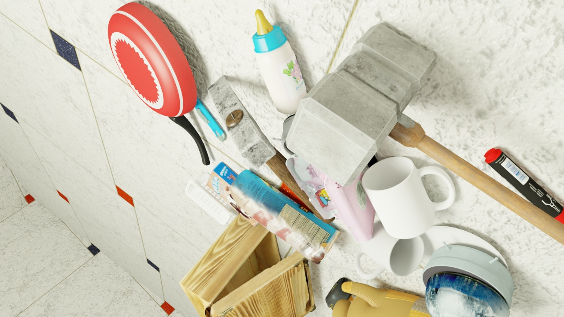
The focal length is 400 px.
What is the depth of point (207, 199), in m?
0.94
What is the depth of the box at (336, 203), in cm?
60.1
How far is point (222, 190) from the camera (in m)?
0.89
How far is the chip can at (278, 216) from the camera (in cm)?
80.1
